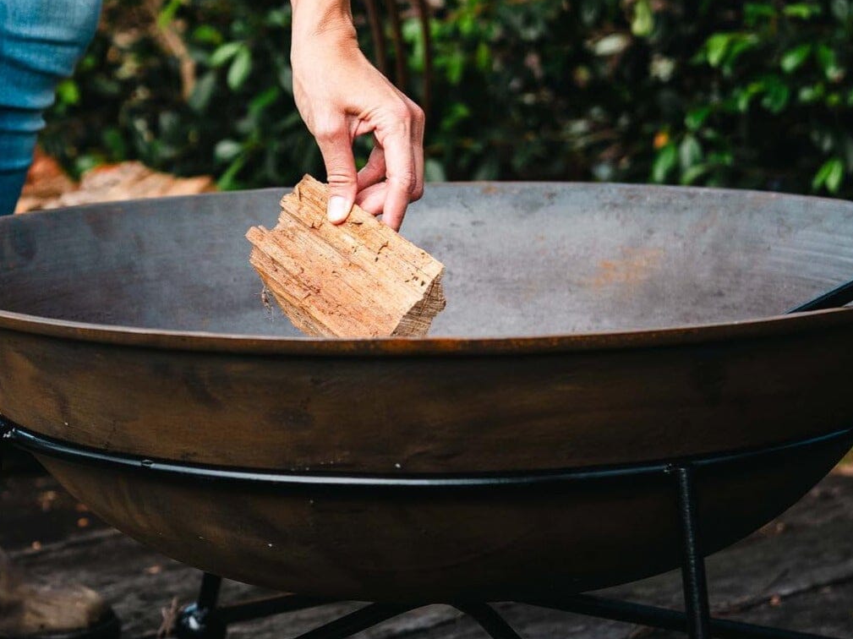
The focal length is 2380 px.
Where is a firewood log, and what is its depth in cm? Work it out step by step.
Location: (346, 271)
Endpoints: (252, 228), (436, 314)
Size in the image = sqrt((436 - 252)^2 + (314 - 228)^2) = 203 px
Physical size ≈ 15.2 cm
Depth = focal length * physical size / size in the image = 2380 * 15.2 / 203 = 178.2 cm
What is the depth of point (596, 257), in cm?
206.1
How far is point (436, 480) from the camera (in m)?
1.578
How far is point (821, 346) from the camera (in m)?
1.574
